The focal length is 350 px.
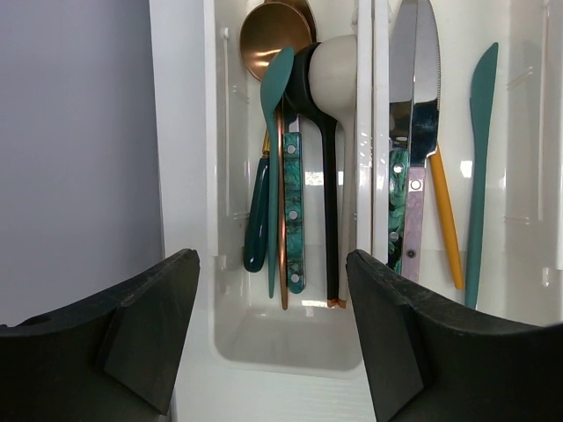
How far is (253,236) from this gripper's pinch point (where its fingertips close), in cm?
10.2

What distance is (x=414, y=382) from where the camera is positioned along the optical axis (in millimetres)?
71

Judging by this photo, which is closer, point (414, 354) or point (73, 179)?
point (414, 354)

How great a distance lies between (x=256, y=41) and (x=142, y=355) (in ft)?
0.680

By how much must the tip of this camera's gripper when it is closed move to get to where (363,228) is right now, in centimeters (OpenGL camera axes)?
(5.0, 0.9, -4.0)

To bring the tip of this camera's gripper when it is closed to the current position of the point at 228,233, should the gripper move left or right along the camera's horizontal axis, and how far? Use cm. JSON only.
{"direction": "left", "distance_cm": 3.0}

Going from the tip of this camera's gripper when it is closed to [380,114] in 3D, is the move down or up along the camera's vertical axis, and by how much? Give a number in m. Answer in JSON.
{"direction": "up", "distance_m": 0.071}

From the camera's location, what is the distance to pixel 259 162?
247 millimetres

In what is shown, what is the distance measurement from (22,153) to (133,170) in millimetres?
96

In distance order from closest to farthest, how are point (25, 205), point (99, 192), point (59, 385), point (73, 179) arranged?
point (59, 385), point (25, 205), point (73, 179), point (99, 192)

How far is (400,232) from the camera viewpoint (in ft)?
0.764

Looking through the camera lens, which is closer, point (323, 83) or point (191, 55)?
point (323, 83)

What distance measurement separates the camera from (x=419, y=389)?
6.8 centimetres

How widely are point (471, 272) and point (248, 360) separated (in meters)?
0.157

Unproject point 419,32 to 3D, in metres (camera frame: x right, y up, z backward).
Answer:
(0.092, 0.124, -0.232)

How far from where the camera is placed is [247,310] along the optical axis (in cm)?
26.3

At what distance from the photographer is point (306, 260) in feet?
0.835

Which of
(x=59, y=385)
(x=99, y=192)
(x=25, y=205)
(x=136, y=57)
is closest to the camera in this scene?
(x=59, y=385)

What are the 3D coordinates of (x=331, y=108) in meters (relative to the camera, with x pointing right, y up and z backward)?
(0.028, 0.065, -0.207)

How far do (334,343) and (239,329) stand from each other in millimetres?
67

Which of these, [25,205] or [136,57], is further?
[136,57]

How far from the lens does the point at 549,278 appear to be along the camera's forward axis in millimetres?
180

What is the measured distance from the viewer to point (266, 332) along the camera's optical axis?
0.804ft

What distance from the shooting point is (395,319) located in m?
0.082

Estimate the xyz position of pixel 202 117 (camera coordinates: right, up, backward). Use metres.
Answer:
(-0.064, 0.078, -0.272)

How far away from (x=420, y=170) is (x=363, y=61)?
85mm

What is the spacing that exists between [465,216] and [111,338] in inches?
8.86
